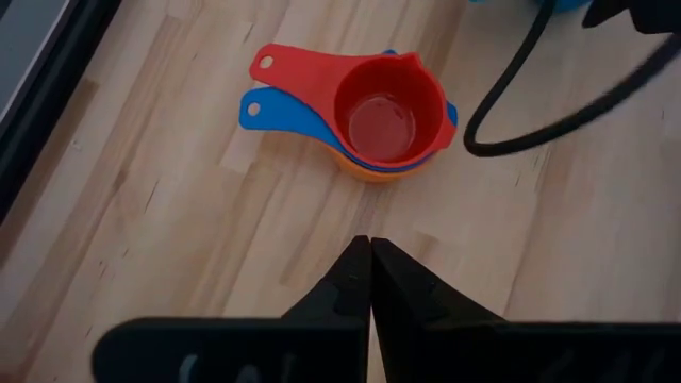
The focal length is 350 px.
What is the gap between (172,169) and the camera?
0.271m

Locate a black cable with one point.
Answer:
(511,146)

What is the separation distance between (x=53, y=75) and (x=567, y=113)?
42.3 centimetres

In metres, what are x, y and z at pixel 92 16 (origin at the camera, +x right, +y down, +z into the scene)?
(-0.203, -0.145, 0.275)

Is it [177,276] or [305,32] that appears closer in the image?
[177,276]

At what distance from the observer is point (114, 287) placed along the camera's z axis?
25.6 centimetres

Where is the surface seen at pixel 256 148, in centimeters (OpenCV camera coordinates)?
(-6.9, -3.8, 27.8)

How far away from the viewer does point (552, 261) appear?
0.281 m

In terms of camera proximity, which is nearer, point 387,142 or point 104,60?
point 387,142

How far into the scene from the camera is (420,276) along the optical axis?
0.077m

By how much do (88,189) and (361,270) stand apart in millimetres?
274

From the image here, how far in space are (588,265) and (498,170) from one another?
0.108m

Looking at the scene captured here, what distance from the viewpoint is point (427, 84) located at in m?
0.229

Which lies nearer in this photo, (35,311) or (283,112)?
(283,112)

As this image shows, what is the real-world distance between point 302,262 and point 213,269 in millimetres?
68

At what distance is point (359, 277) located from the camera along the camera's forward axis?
0.249 feet

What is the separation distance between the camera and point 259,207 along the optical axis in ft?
0.891

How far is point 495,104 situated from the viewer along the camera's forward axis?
0.296 metres
